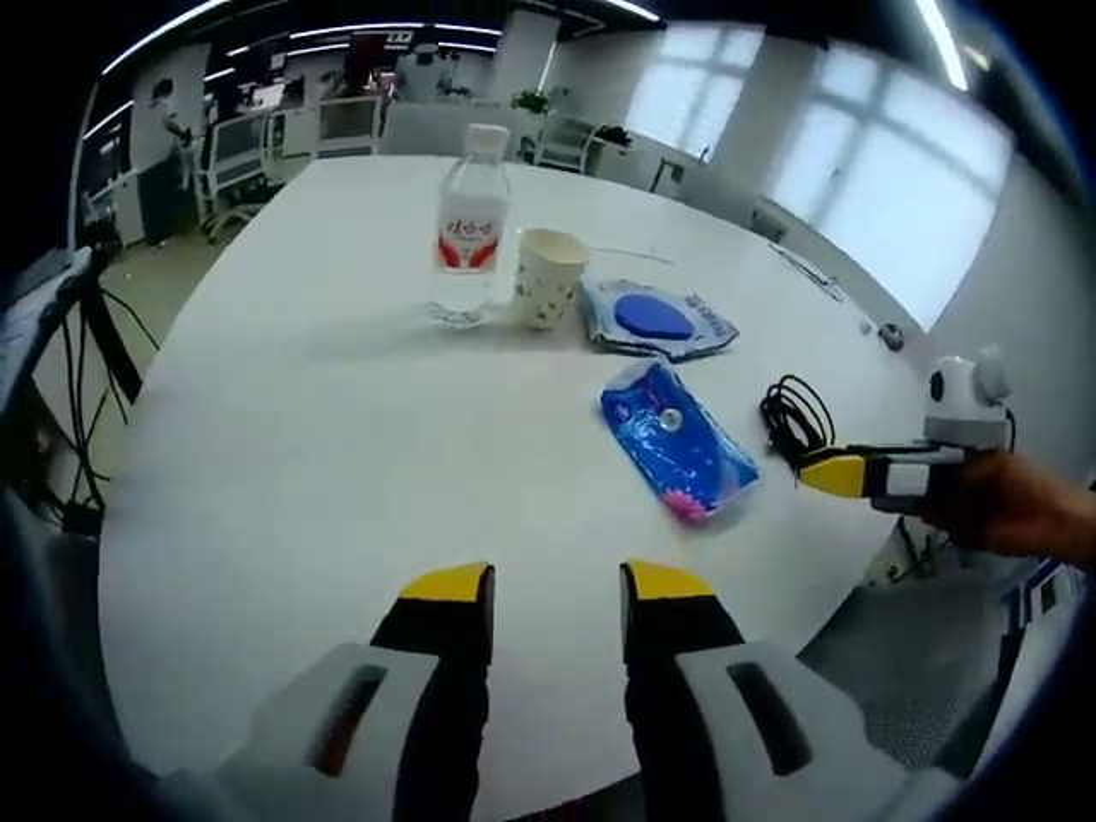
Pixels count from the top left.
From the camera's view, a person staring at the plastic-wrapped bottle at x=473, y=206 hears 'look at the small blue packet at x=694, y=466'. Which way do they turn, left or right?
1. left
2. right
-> 2
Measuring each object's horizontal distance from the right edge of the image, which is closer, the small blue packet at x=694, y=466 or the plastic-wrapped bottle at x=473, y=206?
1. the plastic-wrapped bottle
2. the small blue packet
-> 2
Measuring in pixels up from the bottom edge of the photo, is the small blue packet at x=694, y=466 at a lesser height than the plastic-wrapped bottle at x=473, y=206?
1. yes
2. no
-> 1
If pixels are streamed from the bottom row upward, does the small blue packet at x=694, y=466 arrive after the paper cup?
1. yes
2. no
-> 2
